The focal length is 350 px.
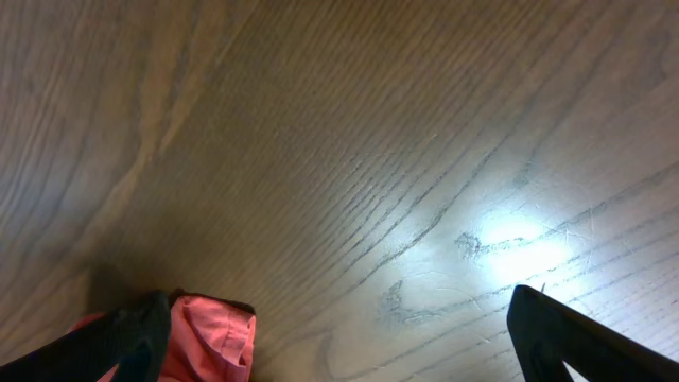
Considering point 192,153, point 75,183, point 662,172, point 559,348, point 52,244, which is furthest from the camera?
point 52,244

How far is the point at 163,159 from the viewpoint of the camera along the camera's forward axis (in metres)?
0.237

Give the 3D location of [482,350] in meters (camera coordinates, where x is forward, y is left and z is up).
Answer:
(0.247, -0.105, -0.116)

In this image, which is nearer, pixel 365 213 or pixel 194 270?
pixel 365 213

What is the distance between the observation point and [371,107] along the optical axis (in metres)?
0.196

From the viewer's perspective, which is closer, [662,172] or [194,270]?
[662,172]

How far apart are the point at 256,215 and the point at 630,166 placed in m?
0.223

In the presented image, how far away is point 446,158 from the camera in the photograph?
0.652 feet

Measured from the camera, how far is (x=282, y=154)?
0.714 feet

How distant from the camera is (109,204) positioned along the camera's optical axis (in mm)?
263

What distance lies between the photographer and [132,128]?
233mm

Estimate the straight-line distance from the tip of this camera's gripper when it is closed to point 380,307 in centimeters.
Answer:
16.6

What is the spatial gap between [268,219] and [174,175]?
73 millimetres

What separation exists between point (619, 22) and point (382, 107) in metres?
0.116

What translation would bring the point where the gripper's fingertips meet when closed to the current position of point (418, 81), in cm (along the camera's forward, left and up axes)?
(9.1, -4.5, 9.3)

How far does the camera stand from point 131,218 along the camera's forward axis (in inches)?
10.39

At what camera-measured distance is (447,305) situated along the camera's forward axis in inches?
9.37

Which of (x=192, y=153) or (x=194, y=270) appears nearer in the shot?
(x=192, y=153)

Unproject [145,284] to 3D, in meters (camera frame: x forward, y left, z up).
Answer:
(0.289, 0.161, -0.081)

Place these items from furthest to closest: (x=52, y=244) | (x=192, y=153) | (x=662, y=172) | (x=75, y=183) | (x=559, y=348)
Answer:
(x=52, y=244) > (x=75, y=183) > (x=192, y=153) > (x=662, y=172) > (x=559, y=348)

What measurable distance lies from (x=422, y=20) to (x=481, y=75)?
1.63 inches

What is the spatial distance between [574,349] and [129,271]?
31.2 centimetres

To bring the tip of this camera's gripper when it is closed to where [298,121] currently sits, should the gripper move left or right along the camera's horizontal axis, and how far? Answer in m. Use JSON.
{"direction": "left", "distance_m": 0.022}

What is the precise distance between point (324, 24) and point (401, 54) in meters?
0.044

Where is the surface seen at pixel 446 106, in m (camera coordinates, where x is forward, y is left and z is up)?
(0.188, -0.060, 0.045)

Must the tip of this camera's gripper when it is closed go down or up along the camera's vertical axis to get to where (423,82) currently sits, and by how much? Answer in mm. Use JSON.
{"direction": "up", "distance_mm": 93}

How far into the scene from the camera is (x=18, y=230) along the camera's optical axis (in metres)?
0.295
